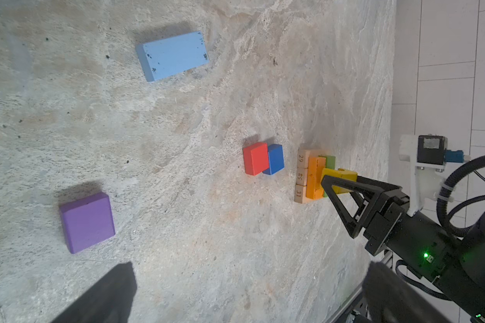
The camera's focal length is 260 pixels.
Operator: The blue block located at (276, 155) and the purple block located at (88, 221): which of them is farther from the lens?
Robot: the blue block
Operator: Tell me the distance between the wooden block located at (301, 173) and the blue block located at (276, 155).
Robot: approximately 80 mm
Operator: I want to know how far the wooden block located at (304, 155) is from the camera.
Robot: approximately 389 mm
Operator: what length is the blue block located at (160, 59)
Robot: approximately 61 mm
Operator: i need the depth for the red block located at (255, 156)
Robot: approximately 308 mm
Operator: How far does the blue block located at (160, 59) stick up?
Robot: approximately 15 mm
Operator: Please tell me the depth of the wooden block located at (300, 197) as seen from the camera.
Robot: approximately 391 mm
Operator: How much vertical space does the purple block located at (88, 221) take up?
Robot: approximately 16 mm
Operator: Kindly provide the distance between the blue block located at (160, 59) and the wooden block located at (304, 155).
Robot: approximately 250 mm
